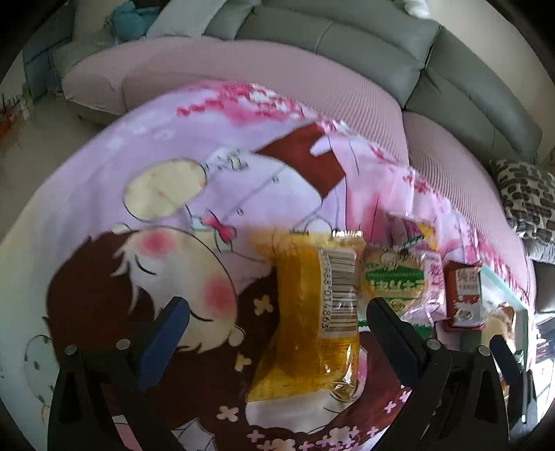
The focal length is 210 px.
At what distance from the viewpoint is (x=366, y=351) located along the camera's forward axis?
0.427 ft

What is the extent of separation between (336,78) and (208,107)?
0.413 m

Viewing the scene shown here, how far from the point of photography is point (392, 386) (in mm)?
118

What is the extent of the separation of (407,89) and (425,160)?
499mm

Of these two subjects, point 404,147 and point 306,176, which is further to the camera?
point 404,147

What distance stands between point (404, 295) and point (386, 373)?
6.5cm

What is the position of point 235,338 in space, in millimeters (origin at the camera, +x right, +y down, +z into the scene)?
(-26, 61, 119)

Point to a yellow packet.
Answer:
(314, 312)

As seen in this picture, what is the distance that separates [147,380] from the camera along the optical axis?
54mm

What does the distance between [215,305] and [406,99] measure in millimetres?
933

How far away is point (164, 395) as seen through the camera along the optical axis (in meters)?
0.088

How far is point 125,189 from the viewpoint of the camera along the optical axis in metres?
0.135

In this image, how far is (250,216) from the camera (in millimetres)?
149

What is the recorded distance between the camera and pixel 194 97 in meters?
0.219

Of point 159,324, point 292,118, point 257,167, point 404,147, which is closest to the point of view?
point 159,324

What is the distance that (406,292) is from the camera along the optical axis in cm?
12.2

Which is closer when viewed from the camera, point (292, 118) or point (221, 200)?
point (221, 200)

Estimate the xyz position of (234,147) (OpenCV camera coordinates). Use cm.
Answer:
(-3.8, -8.2, 17.6)
